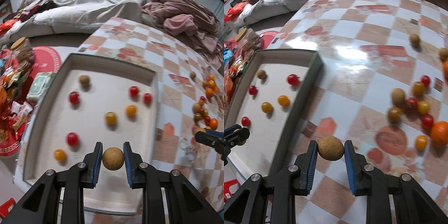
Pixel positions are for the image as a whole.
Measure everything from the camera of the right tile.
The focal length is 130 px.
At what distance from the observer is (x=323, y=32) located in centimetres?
26.1

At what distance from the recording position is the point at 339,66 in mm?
225

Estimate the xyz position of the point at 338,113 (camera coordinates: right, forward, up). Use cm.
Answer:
(0.4, 20.4, -0.2)

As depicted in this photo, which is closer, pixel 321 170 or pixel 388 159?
pixel 388 159

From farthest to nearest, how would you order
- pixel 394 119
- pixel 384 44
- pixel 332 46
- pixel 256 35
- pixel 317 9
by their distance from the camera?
1. pixel 256 35
2. pixel 317 9
3. pixel 332 46
4. pixel 384 44
5. pixel 394 119

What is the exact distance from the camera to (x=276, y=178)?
0.214 ft

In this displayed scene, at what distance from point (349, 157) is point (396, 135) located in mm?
114

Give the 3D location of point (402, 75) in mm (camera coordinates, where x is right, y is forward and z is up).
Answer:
(115, 189, 62)

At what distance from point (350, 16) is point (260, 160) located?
401 mm

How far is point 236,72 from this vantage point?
522mm

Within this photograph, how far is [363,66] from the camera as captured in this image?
212 mm

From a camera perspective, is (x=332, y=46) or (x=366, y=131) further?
(x=332, y=46)

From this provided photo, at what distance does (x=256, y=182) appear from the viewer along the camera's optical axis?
54 mm

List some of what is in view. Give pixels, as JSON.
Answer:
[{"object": "mandarin", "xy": [440, 131]}]

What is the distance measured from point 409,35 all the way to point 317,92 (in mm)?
234

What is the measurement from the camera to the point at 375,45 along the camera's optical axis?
21.6 cm

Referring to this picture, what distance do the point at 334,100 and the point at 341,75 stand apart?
0.155 feet

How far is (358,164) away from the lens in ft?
0.261
